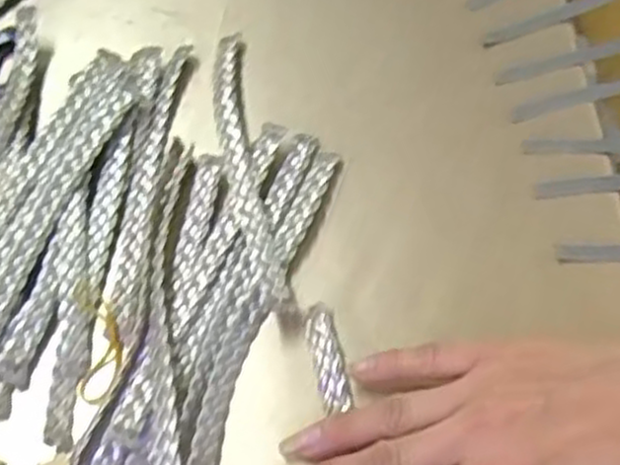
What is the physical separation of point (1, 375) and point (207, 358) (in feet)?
0.29

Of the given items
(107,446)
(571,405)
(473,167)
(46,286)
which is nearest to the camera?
(571,405)

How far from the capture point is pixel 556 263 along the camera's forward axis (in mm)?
372

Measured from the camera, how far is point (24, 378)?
34.0 centimetres

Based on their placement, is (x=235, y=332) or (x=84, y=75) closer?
(x=235, y=332)

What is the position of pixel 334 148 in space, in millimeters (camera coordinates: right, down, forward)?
(12, -42, 404)

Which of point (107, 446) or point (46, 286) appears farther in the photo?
point (46, 286)

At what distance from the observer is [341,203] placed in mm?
390

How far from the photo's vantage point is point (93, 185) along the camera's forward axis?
0.39 metres

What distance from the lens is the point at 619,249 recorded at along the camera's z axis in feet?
1.24

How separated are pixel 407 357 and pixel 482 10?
0.714 ft

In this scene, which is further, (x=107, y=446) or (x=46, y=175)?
(x=46, y=175)

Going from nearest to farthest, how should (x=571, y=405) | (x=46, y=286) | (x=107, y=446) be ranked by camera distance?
(x=571, y=405)
(x=107, y=446)
(x=46, y=286)

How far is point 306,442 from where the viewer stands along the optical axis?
1.057ft

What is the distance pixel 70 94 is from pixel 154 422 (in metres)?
0.18

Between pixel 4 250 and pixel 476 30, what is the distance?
0.27 meters

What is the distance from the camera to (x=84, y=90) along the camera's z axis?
0.41 metres

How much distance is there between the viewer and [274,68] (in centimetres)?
43.0

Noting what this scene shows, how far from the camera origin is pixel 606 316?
1.153 ft

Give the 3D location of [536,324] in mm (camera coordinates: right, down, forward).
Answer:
(99, 40, 352)

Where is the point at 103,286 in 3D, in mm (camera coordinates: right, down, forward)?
(-96, 25, 364)

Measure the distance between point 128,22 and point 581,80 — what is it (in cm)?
24.9

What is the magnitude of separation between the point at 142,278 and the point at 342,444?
12.0cm
